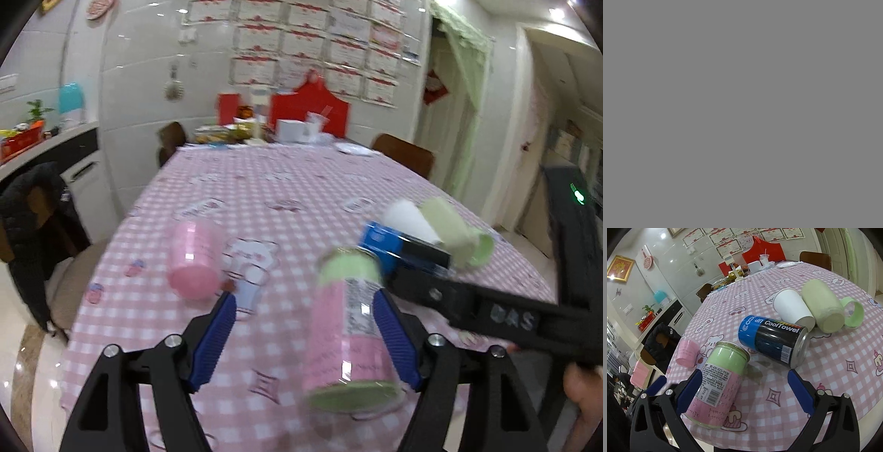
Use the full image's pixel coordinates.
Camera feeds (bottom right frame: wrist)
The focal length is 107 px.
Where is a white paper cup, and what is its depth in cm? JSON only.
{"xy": [794, 311], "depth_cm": 16.8}
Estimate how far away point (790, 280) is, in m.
0.386
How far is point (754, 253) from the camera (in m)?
0.781
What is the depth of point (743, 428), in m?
0.122
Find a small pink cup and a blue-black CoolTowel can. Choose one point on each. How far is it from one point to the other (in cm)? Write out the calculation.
Small pink cup: pixel (687, 352), depth ≈ 24.6 cm
Blue-black CoolTowel can: pixel (772, 340), depth ≈ 14.1 cm
Difference across the image ≈ 18.8 cm
Depth difference = 24.6 - 14.1 = 10.5 cm
Distance = sqrt(difference across the image^2 + depth difference^2) = sqrt(18.8^2 + 10.5^2) = 21.5 cm
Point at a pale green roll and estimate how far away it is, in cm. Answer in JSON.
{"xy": [824, 304], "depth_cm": 13.4}
